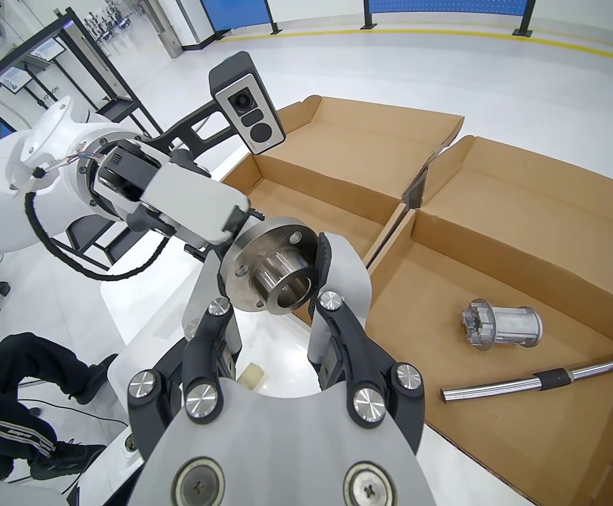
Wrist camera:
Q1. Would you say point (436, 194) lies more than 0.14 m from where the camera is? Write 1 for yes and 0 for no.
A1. 1

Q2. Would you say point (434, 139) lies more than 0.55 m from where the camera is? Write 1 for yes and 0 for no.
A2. 0

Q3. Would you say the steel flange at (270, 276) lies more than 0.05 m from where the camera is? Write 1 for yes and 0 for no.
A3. 1

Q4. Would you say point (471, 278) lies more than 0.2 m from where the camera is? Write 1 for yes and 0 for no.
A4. 1

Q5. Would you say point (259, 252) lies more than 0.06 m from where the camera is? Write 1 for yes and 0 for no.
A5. 1

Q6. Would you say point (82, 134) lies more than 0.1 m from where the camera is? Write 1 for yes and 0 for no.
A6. 1

